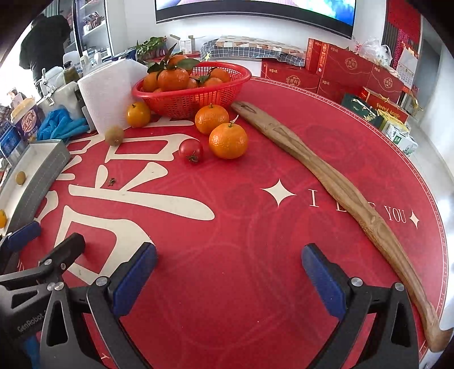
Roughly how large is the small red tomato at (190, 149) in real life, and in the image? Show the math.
Real span ~ 2.1 cm
Edges: (186, 160), (196, 139)
Span in the image = sqrt((196 - 186)**2 + (160 - 139)**2) = 23 px
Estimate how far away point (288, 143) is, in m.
0.17
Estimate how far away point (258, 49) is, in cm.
100.5
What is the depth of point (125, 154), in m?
0.17
